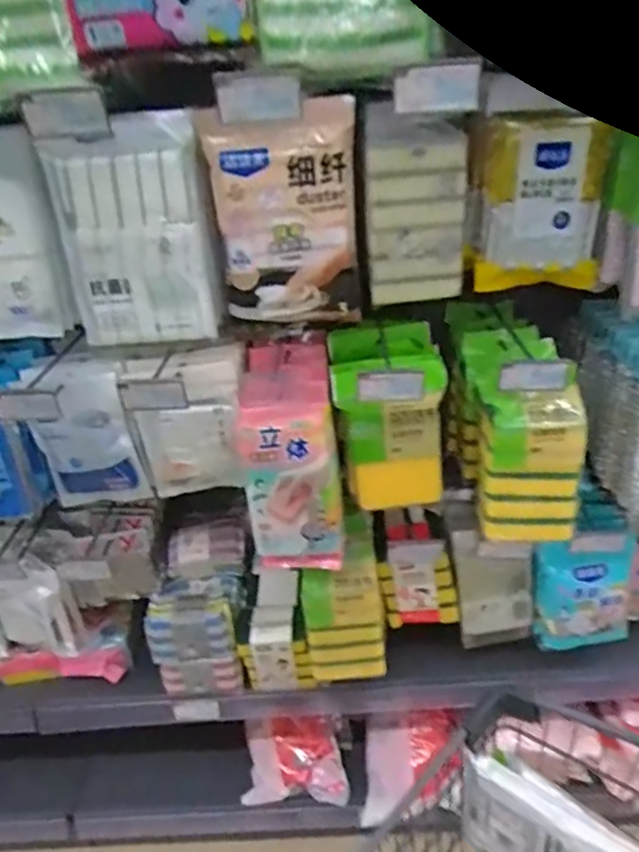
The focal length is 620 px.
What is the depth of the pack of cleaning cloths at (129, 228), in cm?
73.4
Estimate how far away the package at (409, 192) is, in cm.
73.0
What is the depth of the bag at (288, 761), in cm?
113.3
